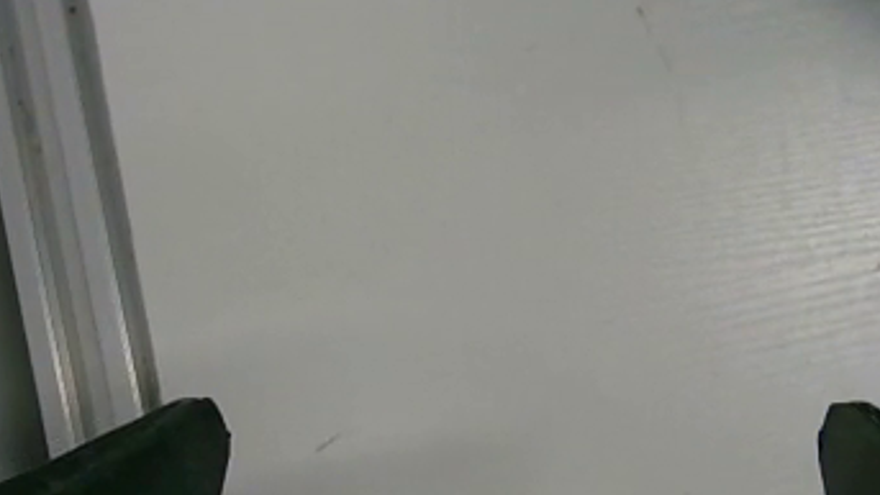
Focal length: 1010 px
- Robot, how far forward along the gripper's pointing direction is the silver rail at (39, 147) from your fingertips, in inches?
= 6.6
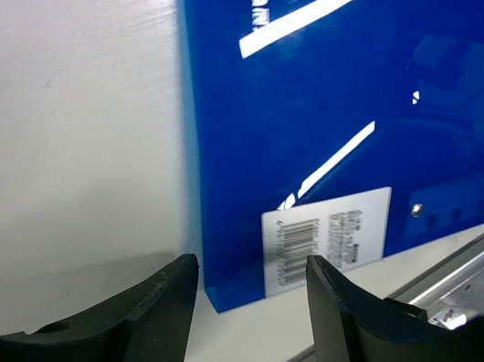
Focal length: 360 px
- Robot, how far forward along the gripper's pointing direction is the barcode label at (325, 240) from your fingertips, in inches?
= 1.1
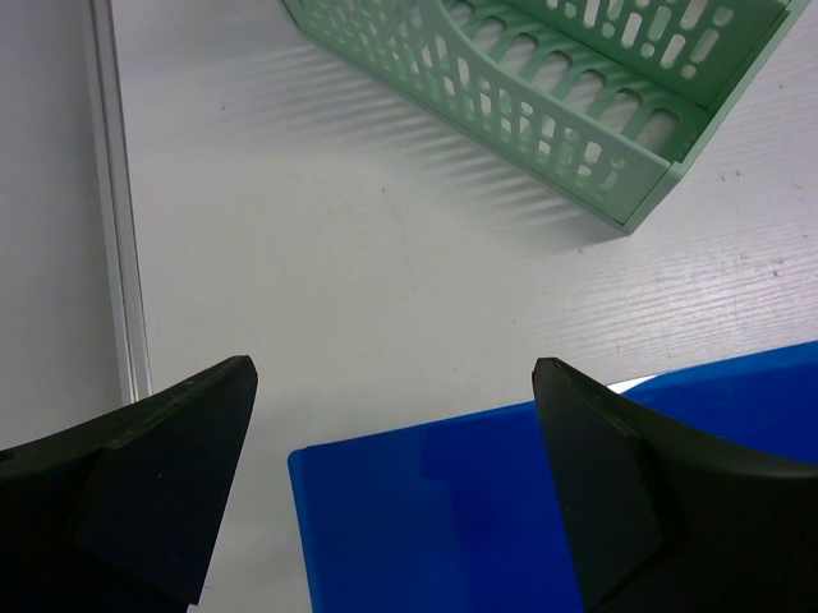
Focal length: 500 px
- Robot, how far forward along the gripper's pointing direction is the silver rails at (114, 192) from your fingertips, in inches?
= 8.2
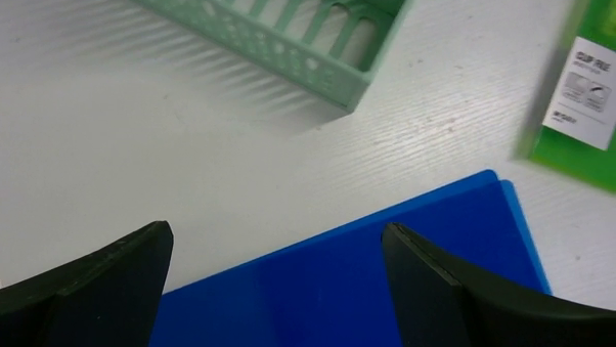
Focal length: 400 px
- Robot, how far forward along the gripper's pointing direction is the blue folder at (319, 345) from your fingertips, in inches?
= 0.7
